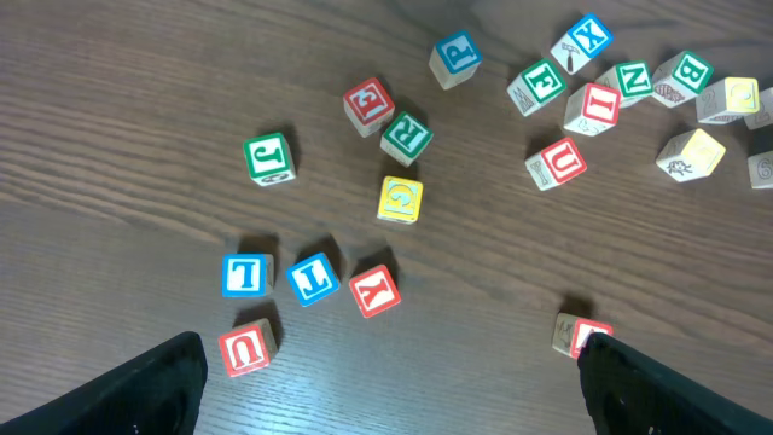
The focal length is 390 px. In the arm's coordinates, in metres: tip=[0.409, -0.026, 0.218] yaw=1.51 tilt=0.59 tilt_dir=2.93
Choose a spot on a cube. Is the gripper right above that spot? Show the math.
Cube: pixel (586, 40)
Spot straight below the gripper: (360, 296)
Gap right in the picture ≈ 0.180 m
Gap up in the picture ≈ 0.207 m
Picture right, in the arm's axes = (cos(yaw), sin(yaw)) = (cos(1.51), sin(1.51)) = (0.061, 0.998)
Picture up, in the arm's axes = (-sin(yaw), cos(yaw)) = (-0.998, 0.061)
Move = gap right · picture right + gap up · picture up = 0.180 · (0.061, 0.998) + 0.207 · (-0.998, 0.061) = (-0.196, 0.192) m
Target = tip + move = (0.409, -0.026) + (-0.196, 0.192) = (0.213, 0.166) m
Distance to move = √((-0.196)² + 0.192²) = 0.274 m
Lined up (within 0.02 m)? 0.274 ≥ 0.02, so no
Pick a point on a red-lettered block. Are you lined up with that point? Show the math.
Red-lettered block: pixel (375, 289)
Spot straight below the gripper: (360, 296)
Gap right in the picture ≈ 0.010 m
Gap up in the picture ≈ 0.005 m
Picture right, in the arm's axes = (cos(yaw), sin(yaw)) = (cos(1.51), sin(1.51)) = (0.061, 0.998)
Picture up, in the arm's axes = (-sin(yaw), cos(yaw)) = (-0.998, 0.061)
Move = gap right · picture right + gap up · picture up = 0.010 · (0.061, 0.998) + 0.005 · (-0.998, 0.061) = (-0.004, 0.010) m
Target = tip + move = (0.409, -0.026) + (-0.004, 0.010) = (0.405, -0.016) m
Distance to move = √((-0.004)² + 0.010²) = 0.011 m
Lined up (within 0.02 m)? 0.011 < 0.02, so yes
